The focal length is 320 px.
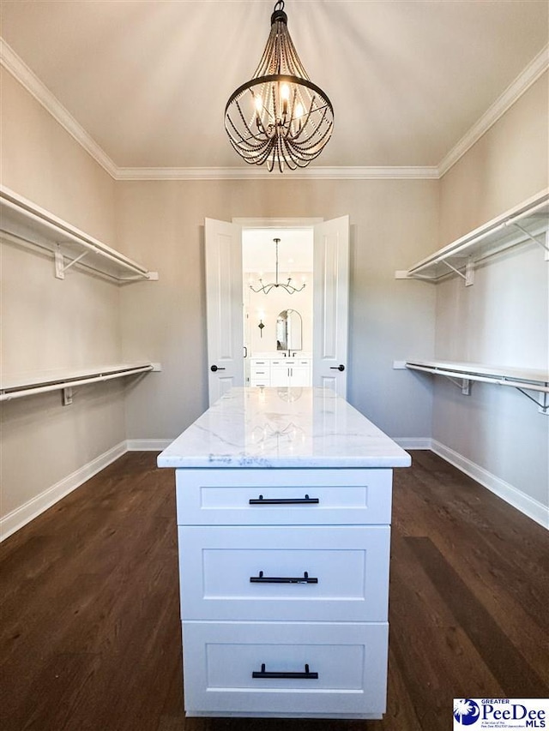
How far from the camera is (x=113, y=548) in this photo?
1.81 meters

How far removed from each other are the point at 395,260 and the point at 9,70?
3.23 m

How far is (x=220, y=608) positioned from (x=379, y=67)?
2943 mm

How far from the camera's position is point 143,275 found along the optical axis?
10.6ft

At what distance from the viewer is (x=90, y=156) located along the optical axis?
2824 mm

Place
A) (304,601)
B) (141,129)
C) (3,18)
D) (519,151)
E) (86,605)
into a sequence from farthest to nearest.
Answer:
(141,129) > (519,151) > (3,18) > (86,605) > (304,601)

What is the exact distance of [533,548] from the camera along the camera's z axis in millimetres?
1780

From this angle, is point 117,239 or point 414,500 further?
point 117,239

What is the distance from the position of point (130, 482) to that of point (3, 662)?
4.98 feet

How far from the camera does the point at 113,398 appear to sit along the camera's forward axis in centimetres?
318

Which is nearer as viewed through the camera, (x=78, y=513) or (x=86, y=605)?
(x=86, y=605)

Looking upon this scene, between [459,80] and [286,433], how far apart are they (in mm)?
2691

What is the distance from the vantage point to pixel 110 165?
309 centimetres

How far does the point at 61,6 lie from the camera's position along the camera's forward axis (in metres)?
1.67

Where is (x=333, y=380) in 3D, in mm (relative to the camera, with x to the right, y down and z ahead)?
(569, 141, 3121)

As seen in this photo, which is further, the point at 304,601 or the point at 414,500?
the point at 414,500

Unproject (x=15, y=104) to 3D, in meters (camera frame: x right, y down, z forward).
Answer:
(-1.60, -1.62, 1.99)

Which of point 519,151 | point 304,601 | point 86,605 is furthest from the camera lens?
point 519,151

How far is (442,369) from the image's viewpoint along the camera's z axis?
278 cm

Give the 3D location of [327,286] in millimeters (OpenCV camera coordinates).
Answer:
(511, -764, 3119)

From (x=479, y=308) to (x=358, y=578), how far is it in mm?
2485

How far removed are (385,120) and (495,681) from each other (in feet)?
10.9

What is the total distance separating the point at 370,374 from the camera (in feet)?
11.1
